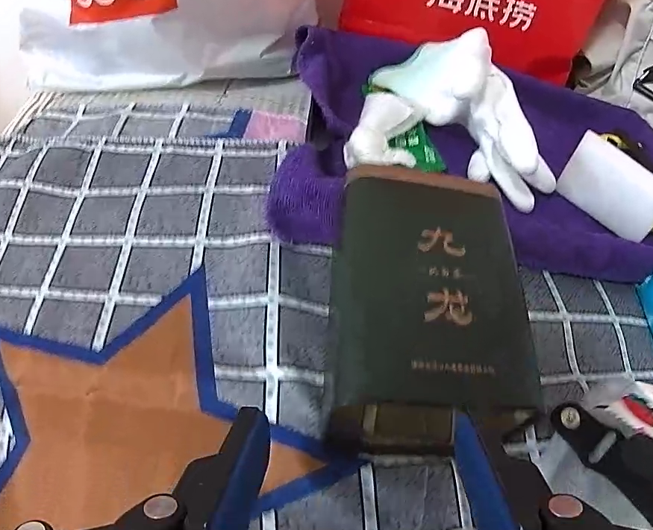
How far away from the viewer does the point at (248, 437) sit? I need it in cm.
~10.0 centimeters
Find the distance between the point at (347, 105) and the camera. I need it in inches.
~13.1 inches
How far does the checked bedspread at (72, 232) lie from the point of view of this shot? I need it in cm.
~24.3 centimeters
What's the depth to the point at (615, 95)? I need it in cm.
~38.7 centimeters
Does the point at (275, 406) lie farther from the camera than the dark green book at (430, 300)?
yes
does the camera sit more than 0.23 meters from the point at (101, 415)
no
